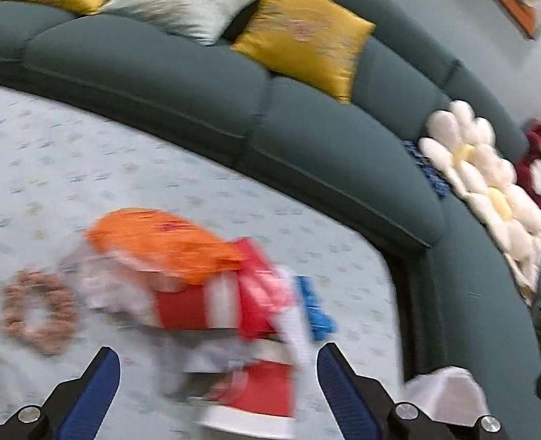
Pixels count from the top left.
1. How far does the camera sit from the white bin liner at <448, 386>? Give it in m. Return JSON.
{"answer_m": 0.427}
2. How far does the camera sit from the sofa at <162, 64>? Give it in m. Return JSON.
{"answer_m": 0.743}
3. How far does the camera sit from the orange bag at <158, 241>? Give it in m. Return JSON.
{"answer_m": 0.245}
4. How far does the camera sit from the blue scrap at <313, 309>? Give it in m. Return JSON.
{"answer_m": 0.355}
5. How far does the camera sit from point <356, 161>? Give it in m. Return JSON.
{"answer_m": 0.879}
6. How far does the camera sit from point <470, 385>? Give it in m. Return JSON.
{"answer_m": 0.413}
